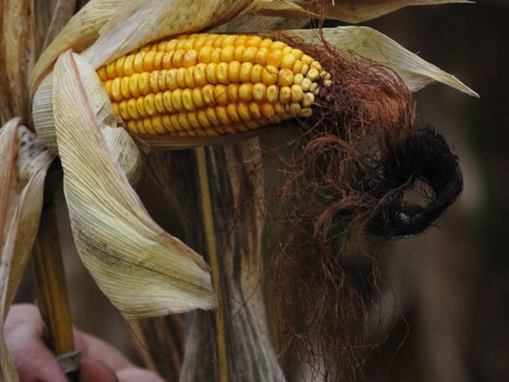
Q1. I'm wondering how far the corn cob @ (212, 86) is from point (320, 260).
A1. 86 millimeters

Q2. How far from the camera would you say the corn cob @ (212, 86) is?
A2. 574 millimeters

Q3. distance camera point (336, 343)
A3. 609 millimeters

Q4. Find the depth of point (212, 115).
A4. 580 millimeters

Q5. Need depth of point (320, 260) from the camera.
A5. 606 millimeters

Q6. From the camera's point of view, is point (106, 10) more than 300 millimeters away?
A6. yes

